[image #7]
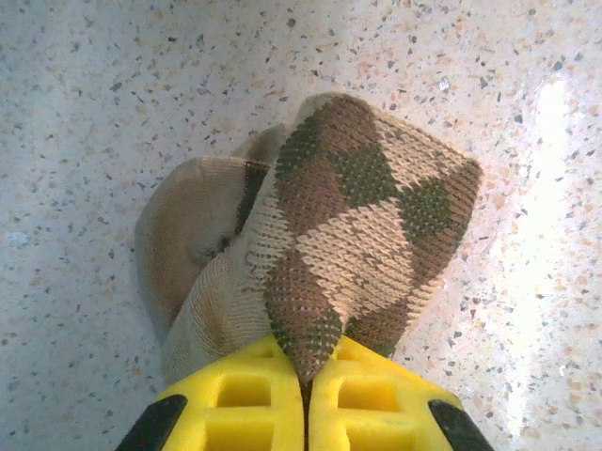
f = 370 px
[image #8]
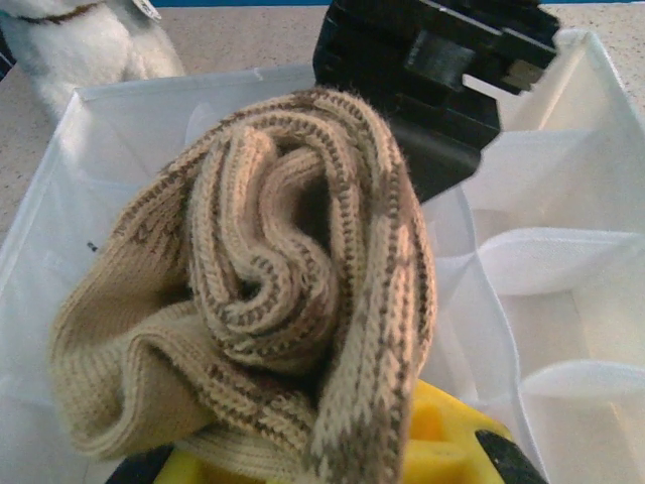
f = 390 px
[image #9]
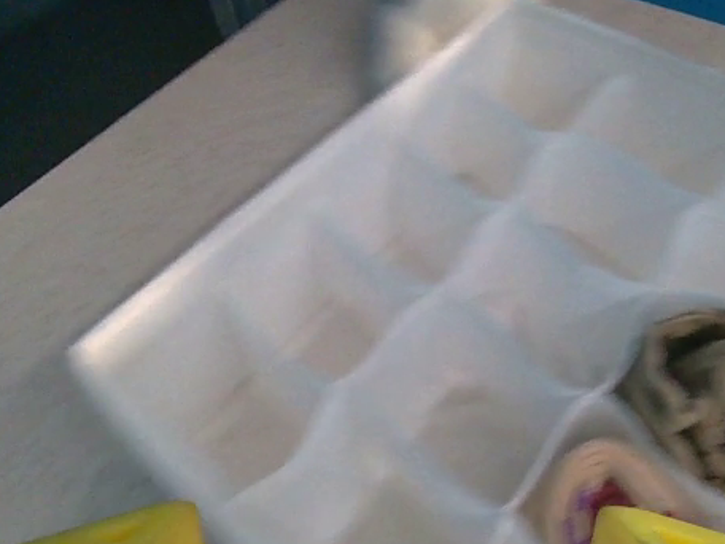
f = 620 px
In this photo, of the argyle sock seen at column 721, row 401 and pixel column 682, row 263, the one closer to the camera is the argyle sock seen at column 721, row 401.
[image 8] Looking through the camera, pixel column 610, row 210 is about 21 cm away.
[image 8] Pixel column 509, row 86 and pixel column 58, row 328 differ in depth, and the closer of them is pixel column 58, row 328.
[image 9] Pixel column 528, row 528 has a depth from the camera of 21 cm.
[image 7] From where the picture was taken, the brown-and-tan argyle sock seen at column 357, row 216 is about 8 cm away.
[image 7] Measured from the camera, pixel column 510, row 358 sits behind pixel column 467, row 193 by 4 cm.
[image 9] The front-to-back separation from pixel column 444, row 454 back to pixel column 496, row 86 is 8 cm.
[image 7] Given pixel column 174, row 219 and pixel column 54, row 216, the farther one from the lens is pixel column 54, row 216.
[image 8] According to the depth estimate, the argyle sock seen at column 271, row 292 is 6 cm from the camera.
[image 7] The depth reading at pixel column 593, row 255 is 12 cm.
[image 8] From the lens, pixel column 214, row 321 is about 6 cm away.
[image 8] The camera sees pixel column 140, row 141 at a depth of 29 cm.
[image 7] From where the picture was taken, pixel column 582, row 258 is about 12 cm away.
